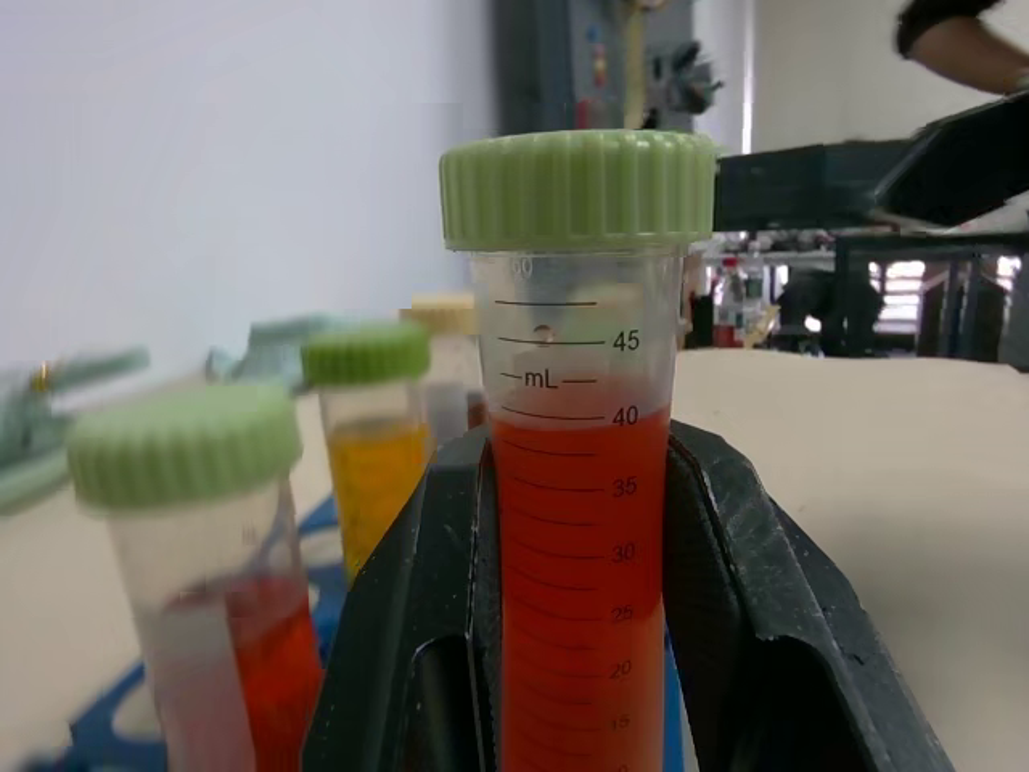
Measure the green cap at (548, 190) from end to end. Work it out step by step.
Real span ≈ 3.2 cm
Endpoints: (441, 190), (713, 190)
Span in the image = 713 - 441 = 272 px
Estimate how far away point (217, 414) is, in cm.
9.7
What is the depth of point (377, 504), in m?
0.169
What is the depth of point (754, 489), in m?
0.074
